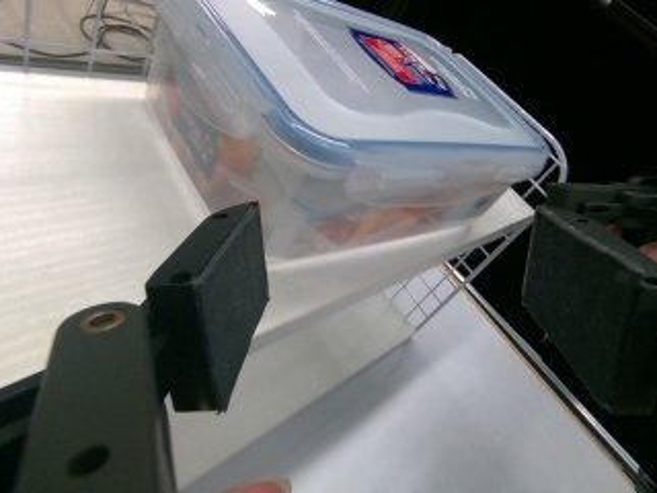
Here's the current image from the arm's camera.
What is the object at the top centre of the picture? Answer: A clear lidded plastic container
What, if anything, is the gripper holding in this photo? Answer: The gripper is open and isn't holding anything.
Length of the straight line joining the spot at (46, 185) and the surface at (118, 274)? Answer: Between the spot at (46, 185) and the surface at (118, 274), the distance is 1.8 inches.
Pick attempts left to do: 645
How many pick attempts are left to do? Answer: 645 pick attempts
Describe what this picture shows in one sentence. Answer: An open black gripper is in front of a clear plastic container with a blue-edged lid, which sits on a white surface beside white wire mesh.
